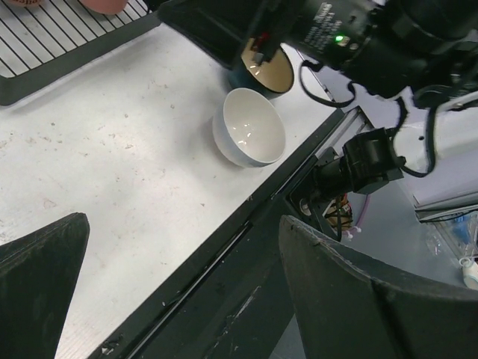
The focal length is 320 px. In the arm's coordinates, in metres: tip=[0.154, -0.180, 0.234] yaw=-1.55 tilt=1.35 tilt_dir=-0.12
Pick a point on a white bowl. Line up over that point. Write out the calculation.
White bowl: pixel (249, 134)
Where the gripper would land: (70, 278)
Error right in the picture ≈ 0.229 m
Error up in the picture ≈ 0.233 m
Picture right, in the arm's axes = (cos(yaw), sin(yaw)) = (cos(-1.55), sin(-1.55)) = (0.021, -1.000)
Picture up, in the arm's axes = (-sin(yaw), cos(yaw)) = (1.000, 0.021)
Move = error right · picture right + error up · picture up = 0.229 · (0.021, -1.000) + 0.233 · (1.000, 0.021) = (0.238, -0.224) m
Target = tip + move = (0.154, -0.180) + (0.238, -0.224) = (0.392, -0.404) m
Distance to move = √(0.238² + (-0.224)²) = 0.327 m
Lined up before the move (within 0.02 m)? 0.327 ≥ 0.02, so no
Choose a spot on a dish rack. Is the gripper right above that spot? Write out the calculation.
Dish rack: pixel (16, 46)
Where the gripper would land: (70, 278)
Error right in the picture ≈ -0.104 m
Error up in the picture ≈ 0.254 m
Picture right, in the arm's axes = (cos(yaw), sin(yaw)) = (cos(-1.55), sin(-1.55)) = (0.021, -1.000)
Picture up, in the arm's axes = (-sin(yaw), cos(yaw)) = (1.000, 0.021)
Move = error right · picture right + error up · picture up = -0.104 · (0.021, -1.000) + 0.254 · (1.000, 0.021) = (0.252, 0.109) m
Target = tip + move = (0.154, -0.180) + (0.252, 0.109) = (0.406, -0.071) m
Distance to move = √(0.252² + 0.109²) = 0.275 m
Lined up (within 0.02 m)? 0.275 ≥ 0.02, so no
